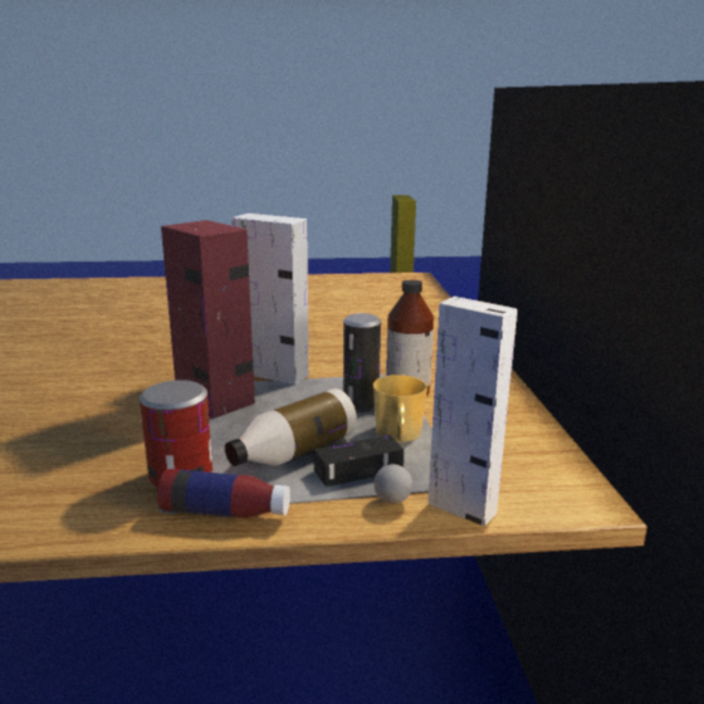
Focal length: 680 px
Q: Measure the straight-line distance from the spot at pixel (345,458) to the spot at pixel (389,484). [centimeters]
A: 7.6
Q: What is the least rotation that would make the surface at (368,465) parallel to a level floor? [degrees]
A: 90
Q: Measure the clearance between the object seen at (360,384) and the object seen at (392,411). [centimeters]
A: 3.3
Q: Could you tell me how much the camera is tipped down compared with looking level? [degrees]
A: 21
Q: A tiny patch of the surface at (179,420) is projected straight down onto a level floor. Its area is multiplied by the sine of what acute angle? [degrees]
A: 0
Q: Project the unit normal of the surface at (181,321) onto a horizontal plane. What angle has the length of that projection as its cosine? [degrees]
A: 0
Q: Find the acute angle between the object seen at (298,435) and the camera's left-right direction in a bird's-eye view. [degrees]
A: 42
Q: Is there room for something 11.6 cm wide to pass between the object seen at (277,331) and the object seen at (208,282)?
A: No
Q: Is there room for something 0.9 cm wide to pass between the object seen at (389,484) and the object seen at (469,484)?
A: Yes
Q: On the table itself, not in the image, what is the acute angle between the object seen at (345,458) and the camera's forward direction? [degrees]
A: 67
